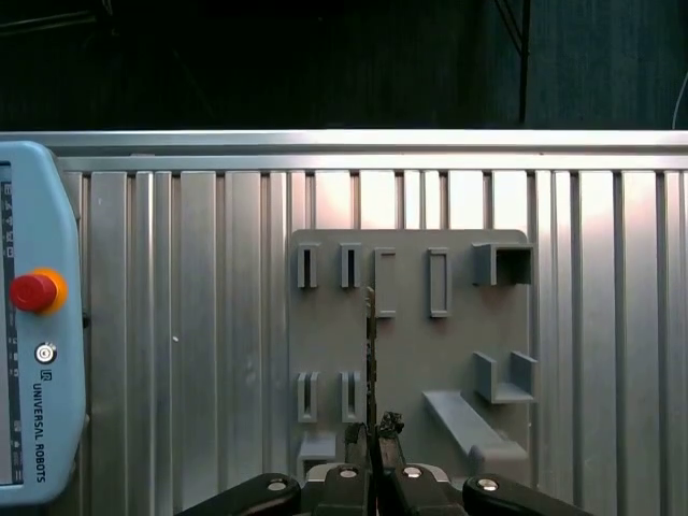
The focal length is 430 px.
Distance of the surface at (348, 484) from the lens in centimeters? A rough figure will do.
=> roughly 11 centimeters
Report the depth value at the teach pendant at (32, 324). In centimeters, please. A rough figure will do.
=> roughly 33 centimeters
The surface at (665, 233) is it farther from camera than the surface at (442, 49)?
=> no
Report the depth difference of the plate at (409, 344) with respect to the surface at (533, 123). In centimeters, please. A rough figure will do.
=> roughly -84 centimeters
